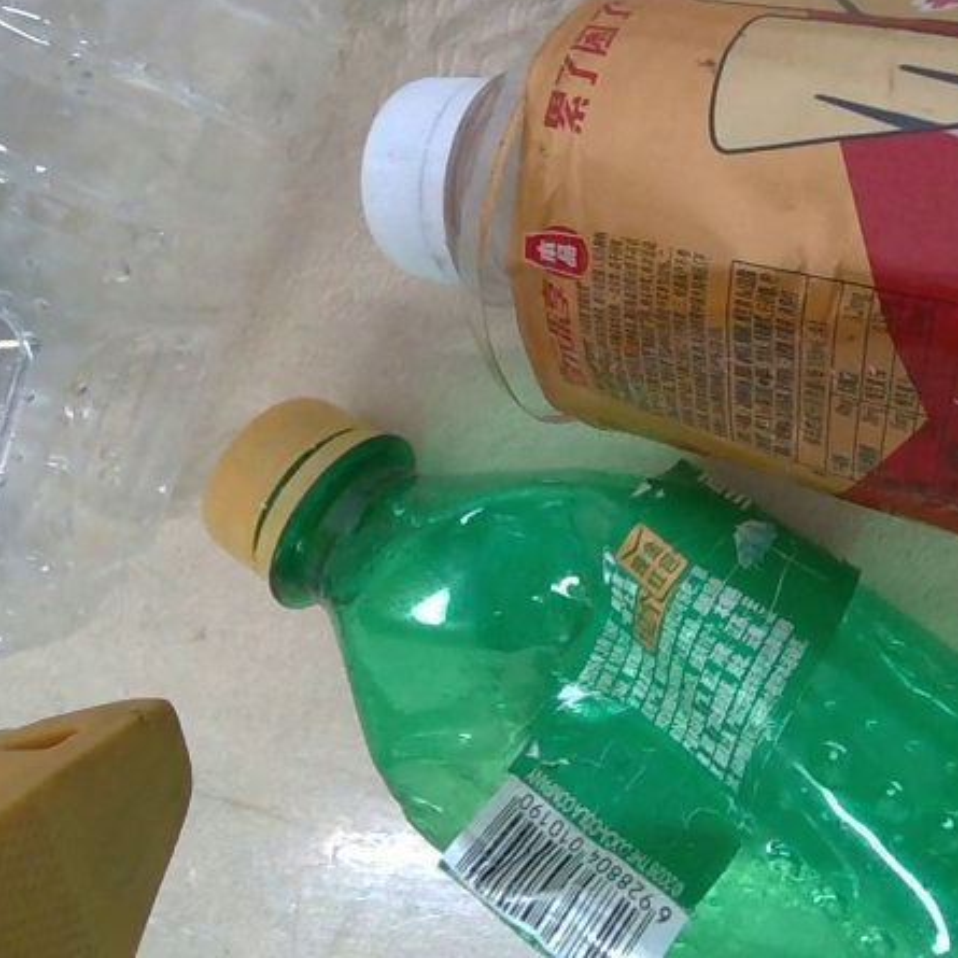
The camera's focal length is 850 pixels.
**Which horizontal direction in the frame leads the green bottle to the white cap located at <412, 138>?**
left

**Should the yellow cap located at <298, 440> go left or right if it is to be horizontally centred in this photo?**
right

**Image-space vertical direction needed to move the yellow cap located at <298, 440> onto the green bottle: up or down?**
down

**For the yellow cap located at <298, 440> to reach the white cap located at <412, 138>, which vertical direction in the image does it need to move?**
up

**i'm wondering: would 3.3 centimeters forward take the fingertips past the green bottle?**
Yep

